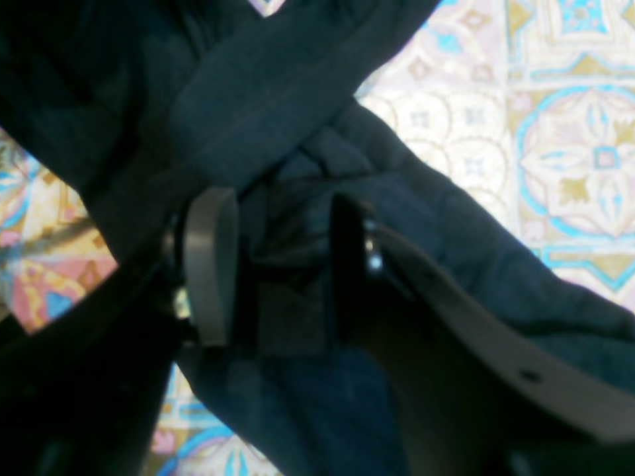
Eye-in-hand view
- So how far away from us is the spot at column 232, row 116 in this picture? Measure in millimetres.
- Roughly 186 mm.
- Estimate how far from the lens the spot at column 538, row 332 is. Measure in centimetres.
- About 18.1 cm.
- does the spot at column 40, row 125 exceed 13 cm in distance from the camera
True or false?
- True
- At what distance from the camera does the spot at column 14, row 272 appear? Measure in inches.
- Close to 7.2 in.
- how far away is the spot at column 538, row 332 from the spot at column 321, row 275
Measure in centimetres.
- Straight line: 10.5 cm.
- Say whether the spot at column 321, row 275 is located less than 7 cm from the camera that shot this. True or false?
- False
